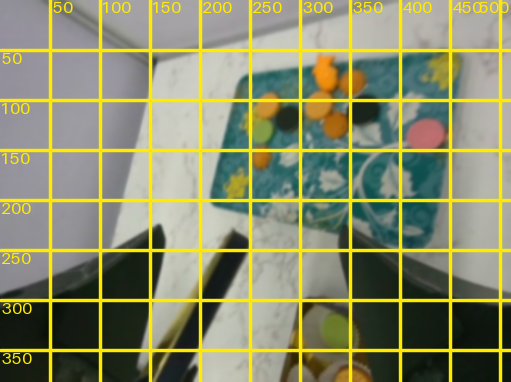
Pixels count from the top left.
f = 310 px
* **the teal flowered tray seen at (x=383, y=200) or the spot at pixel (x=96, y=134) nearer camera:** the teal flowered tray seen at (x=383, y=200)
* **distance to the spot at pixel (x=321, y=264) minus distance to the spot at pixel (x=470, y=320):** 15.6 inches
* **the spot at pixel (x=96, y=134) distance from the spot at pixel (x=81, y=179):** 4.9 inches
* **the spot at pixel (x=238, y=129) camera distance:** 23.7 inches
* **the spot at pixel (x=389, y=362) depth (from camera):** 3.8 inches
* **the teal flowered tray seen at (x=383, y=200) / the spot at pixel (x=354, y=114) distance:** 5.3 inches
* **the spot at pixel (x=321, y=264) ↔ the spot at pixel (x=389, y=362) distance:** 14.5 inches
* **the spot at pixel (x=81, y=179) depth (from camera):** 30.9 inches
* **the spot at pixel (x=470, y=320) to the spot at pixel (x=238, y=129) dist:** 22.3 inches
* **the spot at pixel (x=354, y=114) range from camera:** 18.0 inches
